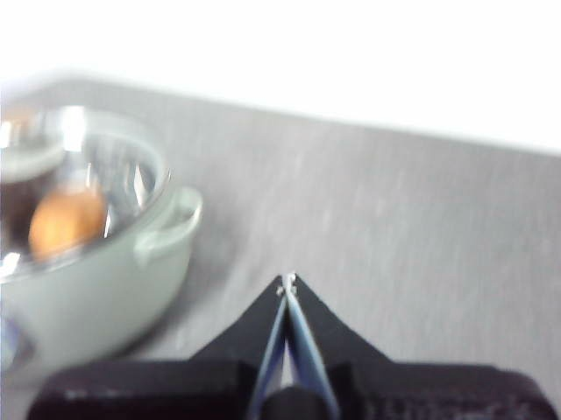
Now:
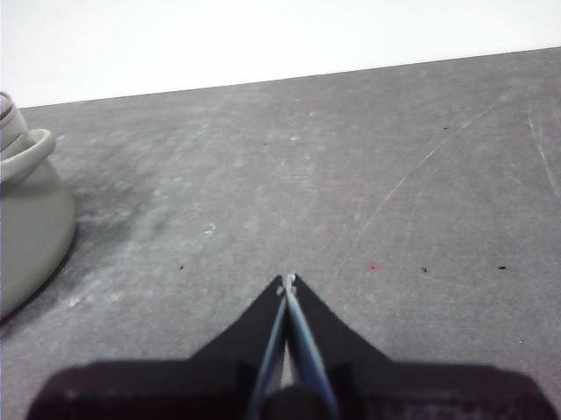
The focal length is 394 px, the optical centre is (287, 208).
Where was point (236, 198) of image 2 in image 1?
[321, 263]
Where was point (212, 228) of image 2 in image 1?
hidden
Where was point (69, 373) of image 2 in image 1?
on the gripper
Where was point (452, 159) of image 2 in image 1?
[525, 286]
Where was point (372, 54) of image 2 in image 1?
[472, 124]
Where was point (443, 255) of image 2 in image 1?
hidden
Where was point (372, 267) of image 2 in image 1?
hidden
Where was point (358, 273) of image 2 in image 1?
hidden
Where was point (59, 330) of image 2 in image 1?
hidden
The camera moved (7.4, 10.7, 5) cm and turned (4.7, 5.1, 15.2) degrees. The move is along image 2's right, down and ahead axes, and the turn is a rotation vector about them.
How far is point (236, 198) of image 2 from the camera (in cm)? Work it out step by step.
Same point in image 1: (321, 263)
Lens distortion: small
Without the rotation = (321, 263) rotated by (-4.7, -5.1, -15.2) degrees = (304, 289)
Disparity in y = 289 - 198 = 91 px
Pixels from centre = 289 - 208 = 81 px
Depth = (focal length * move down - pixels from centre * move ahead) / disparity = (394 * 10.7 - 81 * 5) / 91 = (4215.8 - 405) / 91 = 3810.8 / 91 = 41.9 cm
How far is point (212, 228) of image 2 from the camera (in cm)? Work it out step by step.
Same point in image 1: hidden, so can't triangulate
Depth ~ 37.6 cm
